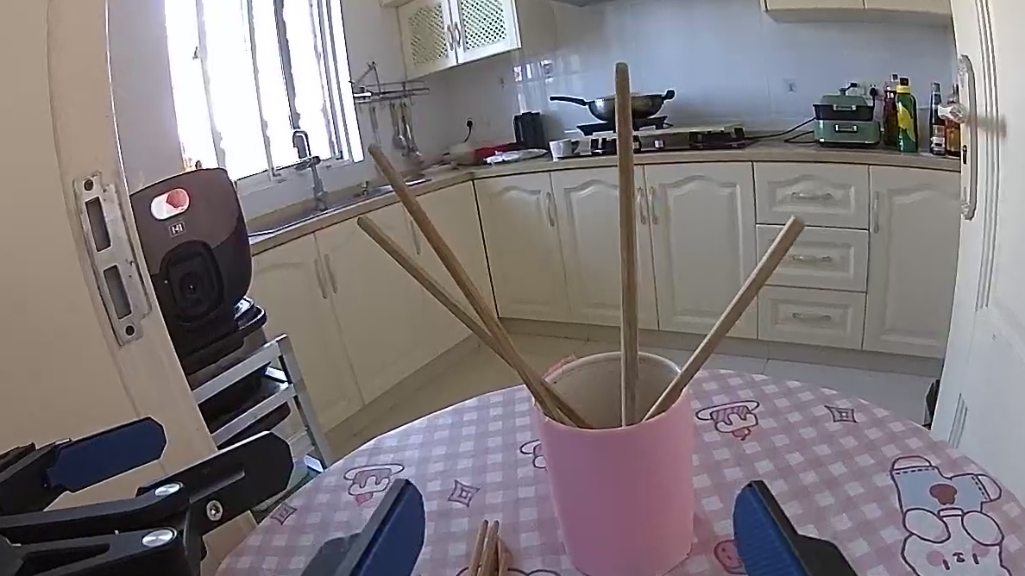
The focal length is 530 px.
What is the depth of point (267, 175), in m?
1.950
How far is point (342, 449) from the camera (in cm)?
169.8
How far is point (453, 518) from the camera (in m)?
0.348
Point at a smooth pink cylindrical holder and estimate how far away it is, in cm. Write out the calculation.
Position in the image: (619, 484)
Endpoints: (549, 483), (691, 452)
Span in the image = √((691 - 549)² + (483 - 452)²) = 145 px
Actual span ≈ 7.4 cm
Distance from the camera = focal length · actual span / span in the image = 530 · 7.4 / 145 = 27.0 cm
